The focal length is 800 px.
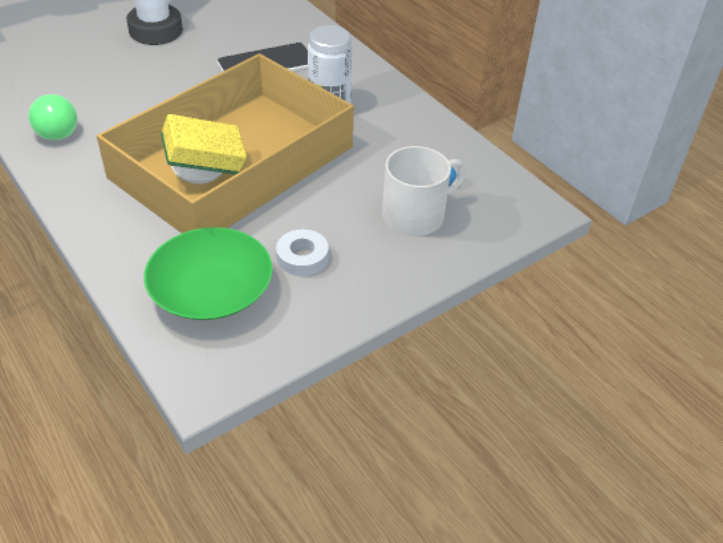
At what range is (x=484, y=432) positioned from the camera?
6.473 ft

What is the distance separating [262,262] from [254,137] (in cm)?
28.9

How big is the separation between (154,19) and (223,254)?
0.566 meters

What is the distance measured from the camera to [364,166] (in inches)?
46.86

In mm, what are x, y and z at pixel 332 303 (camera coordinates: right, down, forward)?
(-36, 40, 1001)

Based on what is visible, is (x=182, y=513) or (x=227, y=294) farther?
(x=182, y=513)

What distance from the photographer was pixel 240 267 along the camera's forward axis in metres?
1.029

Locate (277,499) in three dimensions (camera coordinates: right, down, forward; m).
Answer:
(-0.189, 0.517, 1.833)

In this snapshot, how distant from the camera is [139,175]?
1071mm

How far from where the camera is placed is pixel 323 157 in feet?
3.856

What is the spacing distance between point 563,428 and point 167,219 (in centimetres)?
126.7

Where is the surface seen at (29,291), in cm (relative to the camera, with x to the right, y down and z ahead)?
(-91.5, 5.4, 224.5)

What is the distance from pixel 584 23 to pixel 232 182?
5.331 feet

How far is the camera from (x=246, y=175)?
3.482 feet

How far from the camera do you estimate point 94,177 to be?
1152 mm

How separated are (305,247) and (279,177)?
0.121m

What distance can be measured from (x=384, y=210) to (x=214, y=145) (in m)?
0.248

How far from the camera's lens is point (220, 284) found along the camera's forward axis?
1.011m

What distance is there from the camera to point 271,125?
1.248m
